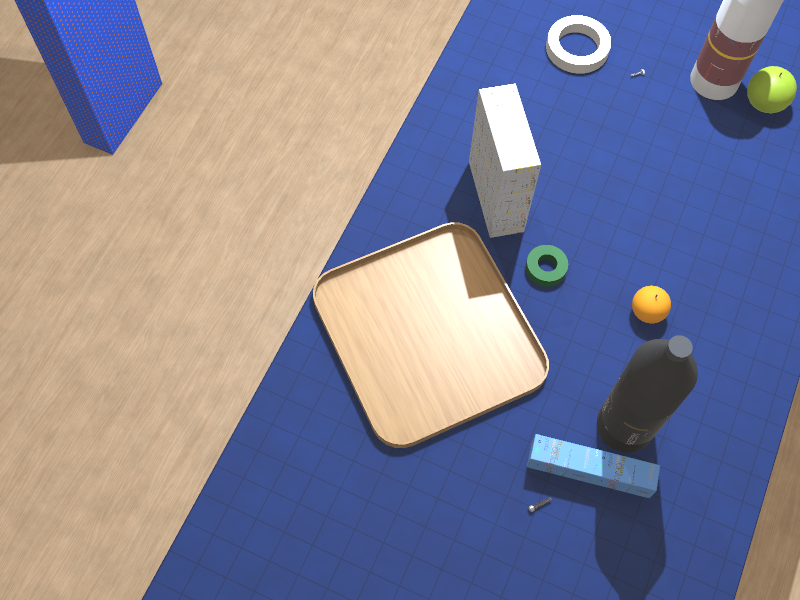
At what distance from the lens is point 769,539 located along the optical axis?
2.17 metres

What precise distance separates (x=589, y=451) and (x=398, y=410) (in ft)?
0.96

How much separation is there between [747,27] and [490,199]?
507 mm

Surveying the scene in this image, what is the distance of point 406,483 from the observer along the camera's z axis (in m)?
1.45

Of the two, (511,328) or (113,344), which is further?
(113,344)

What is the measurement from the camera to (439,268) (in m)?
1.61

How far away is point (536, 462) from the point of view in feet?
4.71

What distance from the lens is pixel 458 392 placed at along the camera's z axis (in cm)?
151.4

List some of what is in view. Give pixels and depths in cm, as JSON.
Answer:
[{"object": "tray", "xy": [429, 334], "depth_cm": 155.5}]

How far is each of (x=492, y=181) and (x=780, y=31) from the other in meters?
0.72

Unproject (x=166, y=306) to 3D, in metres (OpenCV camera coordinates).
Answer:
(-0.572, 0.016, 2.391)

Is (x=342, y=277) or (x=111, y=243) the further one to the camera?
(x=111, y=243)

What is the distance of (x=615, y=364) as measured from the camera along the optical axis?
5.054 feet

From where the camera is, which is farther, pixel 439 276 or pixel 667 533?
pixel 439 276

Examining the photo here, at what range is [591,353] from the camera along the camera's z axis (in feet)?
5.08

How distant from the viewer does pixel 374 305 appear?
5.170ft

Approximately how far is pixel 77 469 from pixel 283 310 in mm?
599

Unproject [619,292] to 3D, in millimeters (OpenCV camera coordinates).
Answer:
(359, -12, 1595)
